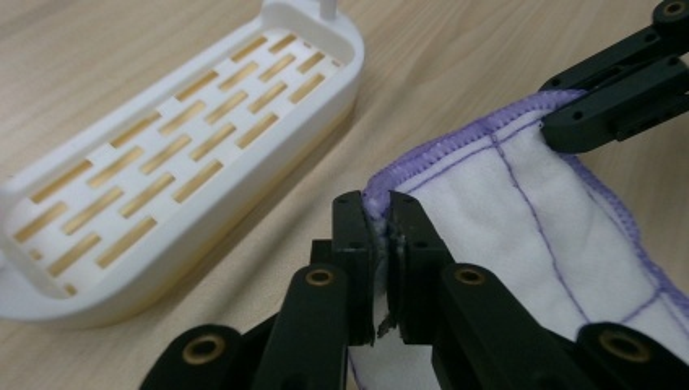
**does the hem located at 379,213 exceed 6 centimeters in distance from the camera
Return a boolean.**
True

**Which is closer to the camera if you compare the spot at 333,21 and the spot at 127,135?**
The spot at 127,135.

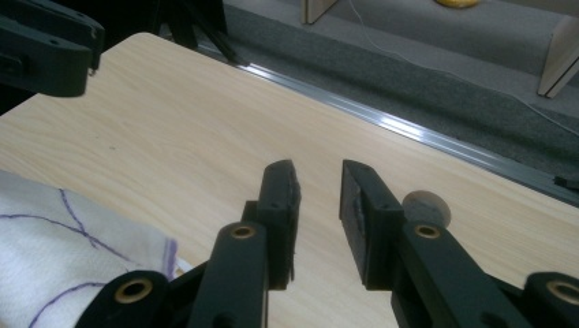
**does the spot at 281,205 exceed 3 centimeters in distance from the camera
Return a boolean.**
True

**Which is closer to the camera if you compare the spot at 396,66 and the spot at 126,82?**
The spot at 126,82.

